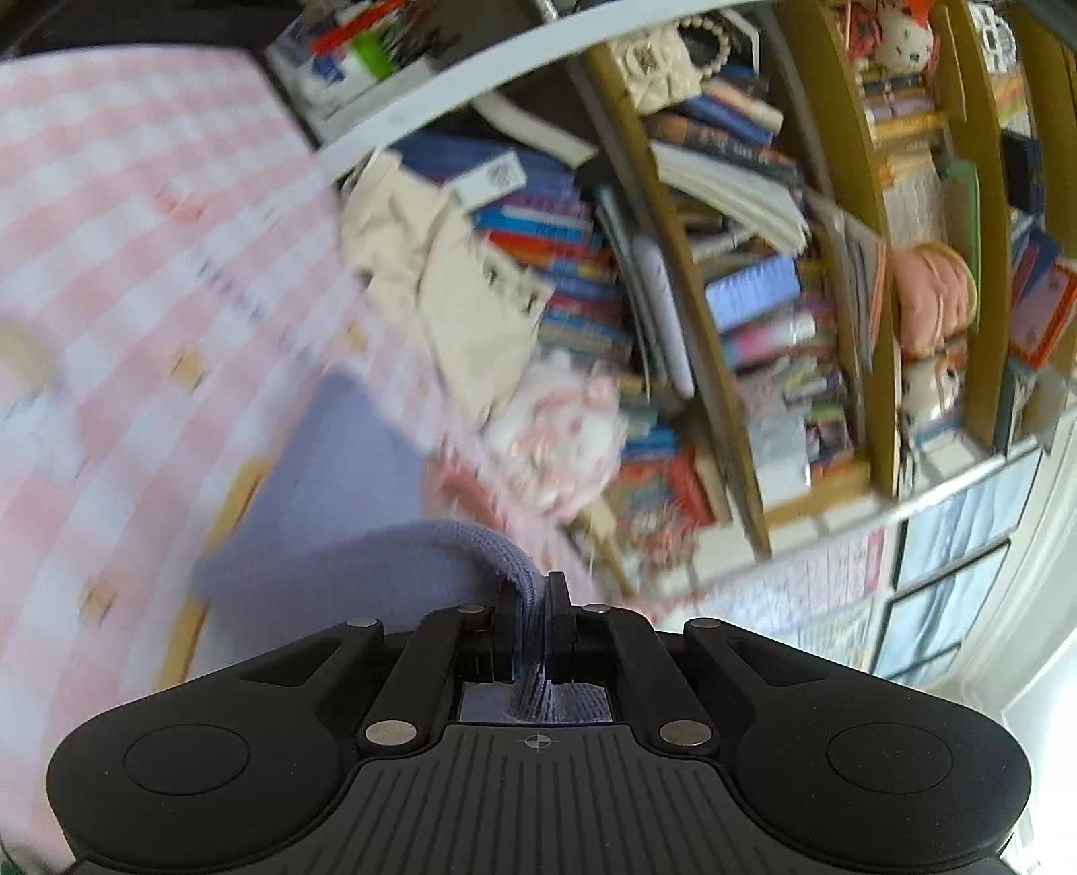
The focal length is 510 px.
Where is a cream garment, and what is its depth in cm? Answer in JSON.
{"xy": [457, 290], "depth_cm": 53.2}
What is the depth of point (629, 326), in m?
0.680
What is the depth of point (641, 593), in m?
0.995
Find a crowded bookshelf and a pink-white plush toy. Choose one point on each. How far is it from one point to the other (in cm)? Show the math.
Crowded bookshelf: at (740, 302), depth ≈ 63.5 cm
Pink-white plush toy: at (558, 437), depth ≈ 61.8 cm
Gap in the image plane ≈ 32.0 cm
Depth gap = 63.5 − 61.8 = 1.7 cm
Total distance = √(gap in the image plane² + depth gap²) = √(32.0² + 1.7²) = 32.0 cm
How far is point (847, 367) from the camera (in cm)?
68.1
